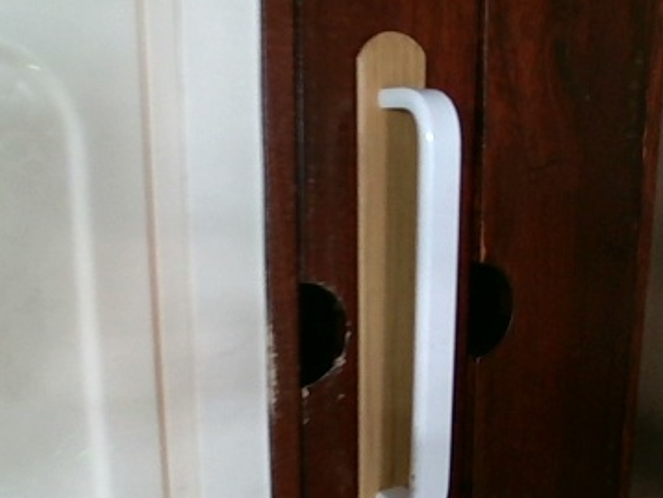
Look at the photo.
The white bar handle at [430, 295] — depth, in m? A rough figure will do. 0.26m
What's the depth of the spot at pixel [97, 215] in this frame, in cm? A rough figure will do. 23cm
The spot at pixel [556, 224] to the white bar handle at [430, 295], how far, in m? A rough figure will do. 0.10m
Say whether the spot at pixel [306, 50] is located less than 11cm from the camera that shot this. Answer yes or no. no
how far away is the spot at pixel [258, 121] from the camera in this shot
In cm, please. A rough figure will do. 25cm
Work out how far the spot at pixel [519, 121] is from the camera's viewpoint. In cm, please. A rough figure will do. 30cm
